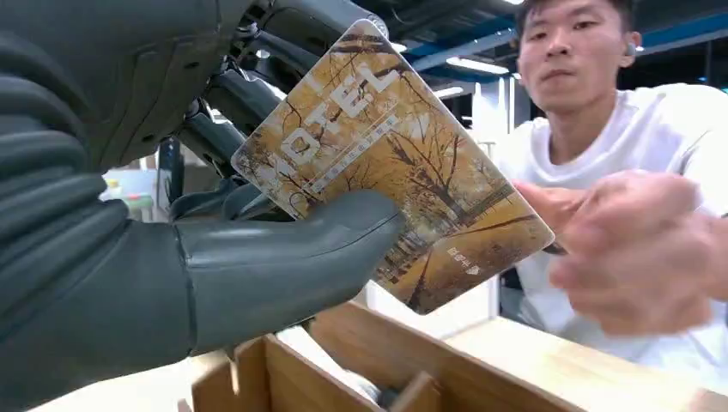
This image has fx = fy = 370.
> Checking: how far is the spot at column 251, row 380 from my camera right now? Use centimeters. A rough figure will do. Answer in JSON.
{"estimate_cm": 16}
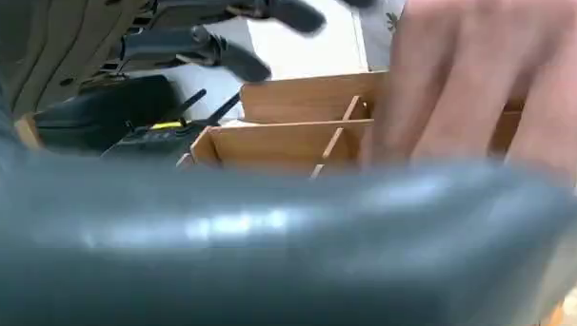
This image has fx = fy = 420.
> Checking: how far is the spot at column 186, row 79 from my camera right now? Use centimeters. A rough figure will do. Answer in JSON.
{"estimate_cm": 84}
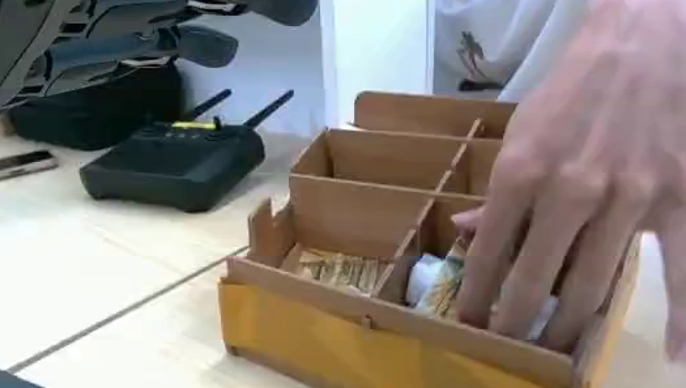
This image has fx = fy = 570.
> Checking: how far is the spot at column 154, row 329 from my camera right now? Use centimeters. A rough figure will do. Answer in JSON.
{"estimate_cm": 37}
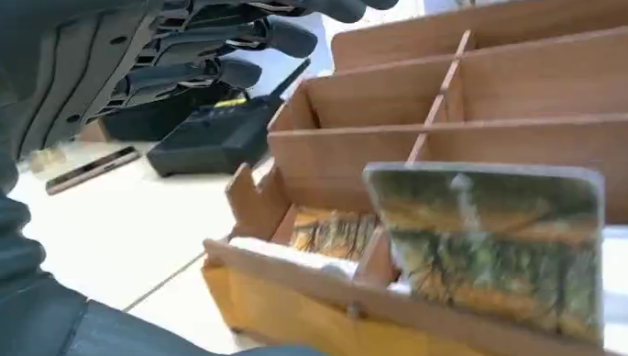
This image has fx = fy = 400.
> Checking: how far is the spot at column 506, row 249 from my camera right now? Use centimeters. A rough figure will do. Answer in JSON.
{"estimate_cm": 10}
